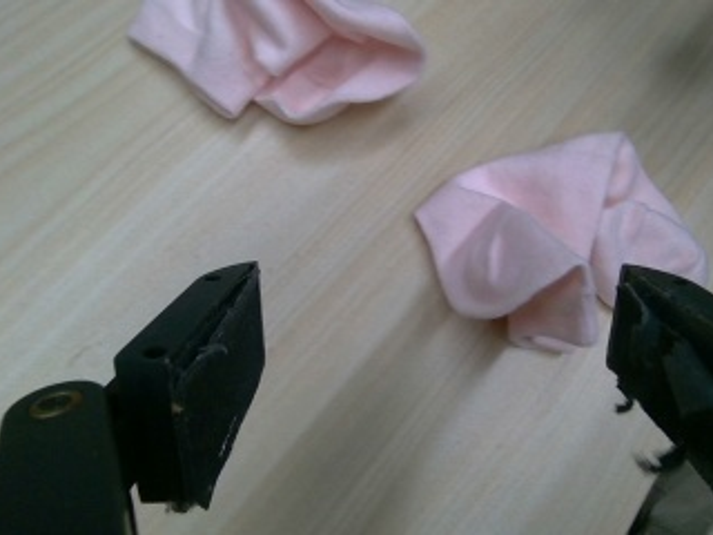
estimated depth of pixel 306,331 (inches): 7
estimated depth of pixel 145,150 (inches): 8
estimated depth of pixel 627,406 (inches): 7
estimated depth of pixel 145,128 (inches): 8
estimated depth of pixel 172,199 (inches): 7
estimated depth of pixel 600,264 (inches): 7
